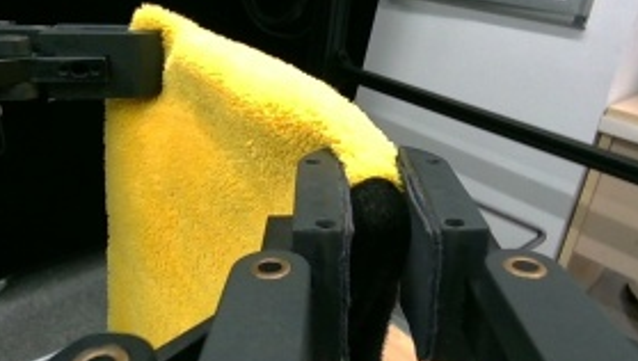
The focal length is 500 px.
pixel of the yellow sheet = [209, 215]
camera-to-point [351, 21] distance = 1.5 m
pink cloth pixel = not found
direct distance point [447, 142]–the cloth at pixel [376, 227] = 1.5 m
